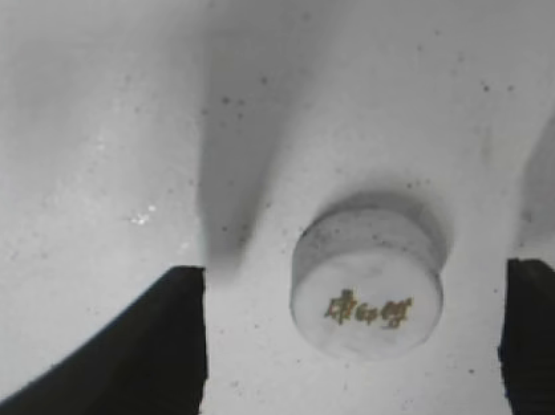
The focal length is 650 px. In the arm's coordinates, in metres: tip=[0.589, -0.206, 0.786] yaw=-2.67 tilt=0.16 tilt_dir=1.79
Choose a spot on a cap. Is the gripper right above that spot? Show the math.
Cap: at (367, 285)
Where the gripper would land: (358, 311)
Offset right in the image ≈ 0.001 m
Offset up in the image ≈ 0.007 m
Image right, in the arm's axes = (cos(yaw), sin(yaw)) = (cos(-2.67), sin(-2.67)) = (-0.891, -0.454)
Image up, in the arm's axes = (-sin(yaw), cos(yaw)) = (0.454, -0.891)
Move = offset right × image right + offset up × image up = 0.001 × (-0.891, -0.454) + 0.007 × (0.454, -0.891) = (0.002, -0.007) m
New position = tip + move = (0.589, -0.206) + (0.002, -0.007) = (0.591, -0.213) m
Distance to move = √(0.002² + (-0.007)²) = 0.007 m
Lined up (within 0.02 m)? 0.007 < 0.02, so yes
